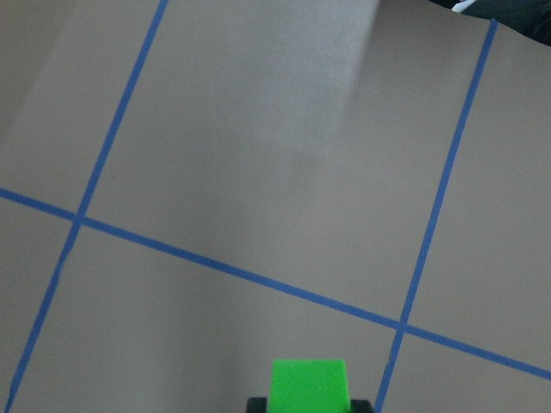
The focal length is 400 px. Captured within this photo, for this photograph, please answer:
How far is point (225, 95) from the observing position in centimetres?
48.1

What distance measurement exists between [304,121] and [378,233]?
163mm

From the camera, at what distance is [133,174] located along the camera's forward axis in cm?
46.6

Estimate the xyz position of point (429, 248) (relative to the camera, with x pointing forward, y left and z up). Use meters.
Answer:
(0.483, -0.185, -0.052)

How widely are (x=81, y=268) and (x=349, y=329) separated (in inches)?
12.50

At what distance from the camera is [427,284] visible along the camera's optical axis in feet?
1.57

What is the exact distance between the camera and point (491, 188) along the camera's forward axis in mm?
493

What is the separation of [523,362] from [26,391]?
22.79 inches

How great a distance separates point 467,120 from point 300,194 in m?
0.23

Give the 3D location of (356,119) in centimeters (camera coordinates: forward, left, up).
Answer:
(48.9, -9.9, 10.6)

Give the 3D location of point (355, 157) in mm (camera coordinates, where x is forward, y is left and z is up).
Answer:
(485, -96, 59)

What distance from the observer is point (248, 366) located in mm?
460

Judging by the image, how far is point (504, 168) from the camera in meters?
0.50

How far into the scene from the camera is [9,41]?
1.533ft

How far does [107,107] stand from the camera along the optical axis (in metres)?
0.47

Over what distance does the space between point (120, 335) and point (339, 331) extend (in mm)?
253

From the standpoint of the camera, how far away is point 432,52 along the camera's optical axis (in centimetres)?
50.2

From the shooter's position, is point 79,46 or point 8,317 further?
point 79,46

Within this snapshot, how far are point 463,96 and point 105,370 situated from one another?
1.768 ft
